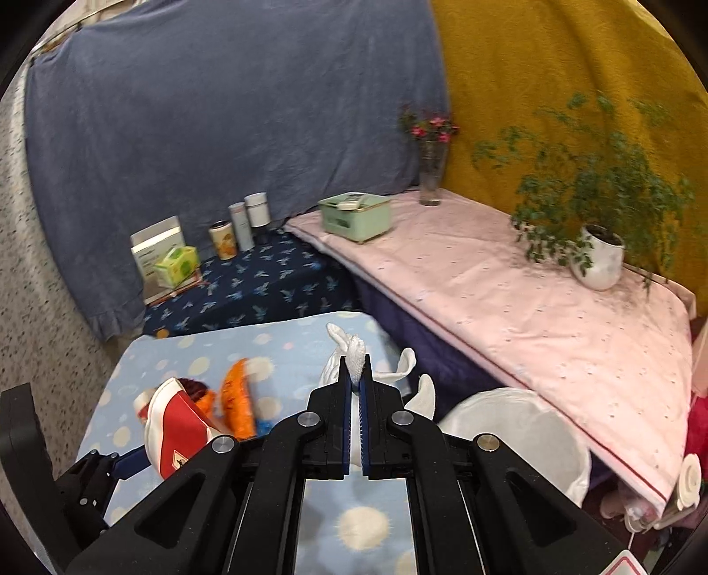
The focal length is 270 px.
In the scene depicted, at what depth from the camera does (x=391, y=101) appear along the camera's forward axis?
37.15 inches

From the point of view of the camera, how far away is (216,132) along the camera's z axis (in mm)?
747

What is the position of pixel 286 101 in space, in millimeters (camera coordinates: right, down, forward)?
(-259, -729, 802)

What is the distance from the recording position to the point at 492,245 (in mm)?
730

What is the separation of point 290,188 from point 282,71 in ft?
1.61

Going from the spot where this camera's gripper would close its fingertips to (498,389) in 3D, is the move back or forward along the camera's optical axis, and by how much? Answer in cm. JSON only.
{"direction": "forward", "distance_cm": 22.2}

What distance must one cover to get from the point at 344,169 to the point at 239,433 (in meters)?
1.05

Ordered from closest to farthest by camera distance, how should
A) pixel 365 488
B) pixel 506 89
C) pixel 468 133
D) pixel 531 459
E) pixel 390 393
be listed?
pixel 390 393, pixel 365 488, pixel 531 459, pixel 506 89, pixel 468 133

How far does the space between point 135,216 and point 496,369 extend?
3.806 ft

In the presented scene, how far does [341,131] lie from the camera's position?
0.96 meters

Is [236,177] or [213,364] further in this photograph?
[236,177]

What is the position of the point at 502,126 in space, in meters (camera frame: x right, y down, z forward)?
(0.524, -0.611, 0.733)

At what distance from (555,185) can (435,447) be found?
2.100 feet

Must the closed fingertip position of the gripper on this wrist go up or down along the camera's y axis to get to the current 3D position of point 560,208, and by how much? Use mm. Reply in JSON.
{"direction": "up", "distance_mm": 249}

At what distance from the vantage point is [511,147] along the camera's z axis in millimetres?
436

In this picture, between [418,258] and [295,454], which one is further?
[418,258]

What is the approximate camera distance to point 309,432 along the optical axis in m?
0.07

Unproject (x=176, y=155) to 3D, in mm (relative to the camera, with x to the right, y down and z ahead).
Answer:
(-626, -497, 709)

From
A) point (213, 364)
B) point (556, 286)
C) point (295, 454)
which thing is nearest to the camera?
point (295, 454)

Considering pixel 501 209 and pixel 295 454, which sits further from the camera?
pixel 501 209

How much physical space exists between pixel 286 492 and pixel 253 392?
429mm

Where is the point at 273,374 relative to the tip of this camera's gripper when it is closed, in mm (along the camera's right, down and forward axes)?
(-148, 102, 331)

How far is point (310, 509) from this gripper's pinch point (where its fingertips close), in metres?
0.27

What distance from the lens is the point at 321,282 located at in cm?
89.9

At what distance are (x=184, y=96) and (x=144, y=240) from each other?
1.784ft

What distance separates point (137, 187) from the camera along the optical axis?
2.222ft

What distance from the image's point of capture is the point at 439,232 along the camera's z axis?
2.730ft
